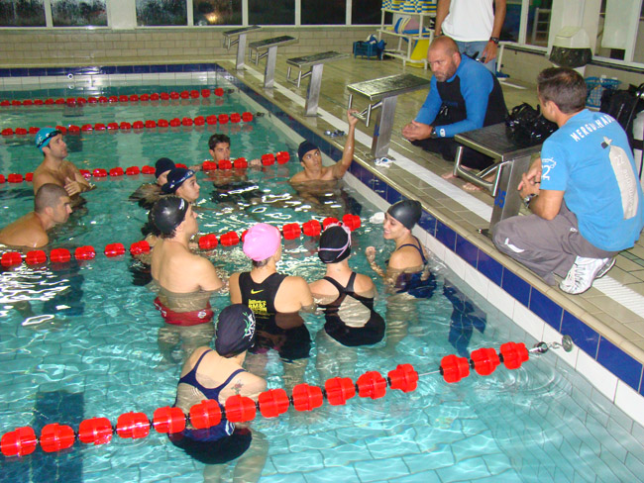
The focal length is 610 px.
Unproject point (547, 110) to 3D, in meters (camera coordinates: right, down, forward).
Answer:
(1.24, -0.72, 3.36)

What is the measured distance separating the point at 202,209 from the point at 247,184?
886 mm

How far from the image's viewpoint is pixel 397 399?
342cm

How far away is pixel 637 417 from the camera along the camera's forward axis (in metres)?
3.00

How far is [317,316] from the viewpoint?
12.9ft

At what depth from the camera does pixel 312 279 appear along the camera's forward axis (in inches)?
185

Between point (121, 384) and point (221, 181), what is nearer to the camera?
point (121, 384)

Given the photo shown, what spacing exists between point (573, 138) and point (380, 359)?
1.68 meters

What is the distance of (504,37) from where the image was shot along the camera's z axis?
11.8 m

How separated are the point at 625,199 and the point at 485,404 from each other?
1340mm

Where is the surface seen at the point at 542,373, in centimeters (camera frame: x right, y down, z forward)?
(129, 78, 357)

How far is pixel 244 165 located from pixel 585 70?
18.5 feet

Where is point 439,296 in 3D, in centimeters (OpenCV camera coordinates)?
(86, 40, 445)

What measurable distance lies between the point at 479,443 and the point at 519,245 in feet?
3.98

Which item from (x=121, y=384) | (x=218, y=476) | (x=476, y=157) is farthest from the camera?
(x=476, y=157)

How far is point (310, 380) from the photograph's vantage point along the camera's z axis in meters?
3.55

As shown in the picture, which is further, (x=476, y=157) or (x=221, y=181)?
(x=221, y=181)

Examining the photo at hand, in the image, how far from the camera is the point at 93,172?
712 centimetres

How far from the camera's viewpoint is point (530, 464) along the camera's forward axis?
9.66 feet

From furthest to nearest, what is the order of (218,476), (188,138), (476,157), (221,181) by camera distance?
(188,138) > (221,181) > (476,157) > (218,476)

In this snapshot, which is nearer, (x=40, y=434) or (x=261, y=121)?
(x=40, y=434)

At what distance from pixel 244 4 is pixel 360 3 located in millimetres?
3016

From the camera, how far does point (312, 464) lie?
2.98m
